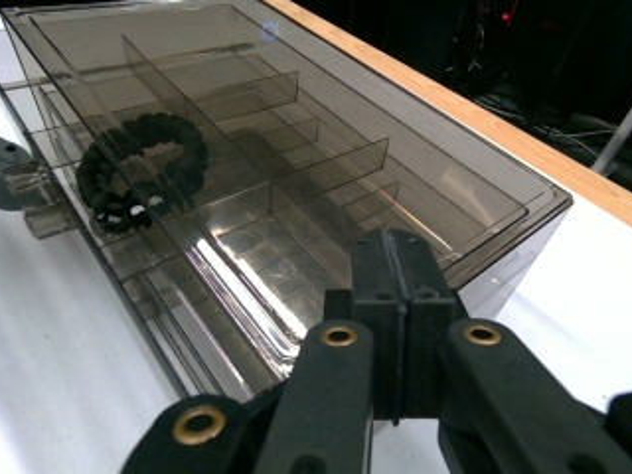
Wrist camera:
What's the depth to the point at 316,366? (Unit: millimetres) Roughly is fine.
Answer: 64
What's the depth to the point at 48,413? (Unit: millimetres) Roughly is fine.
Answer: 186
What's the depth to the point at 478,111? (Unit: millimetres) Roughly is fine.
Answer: 445
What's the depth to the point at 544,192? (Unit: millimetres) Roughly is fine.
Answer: 164
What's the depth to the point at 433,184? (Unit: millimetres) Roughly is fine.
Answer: 208
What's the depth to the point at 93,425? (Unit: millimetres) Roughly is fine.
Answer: 184
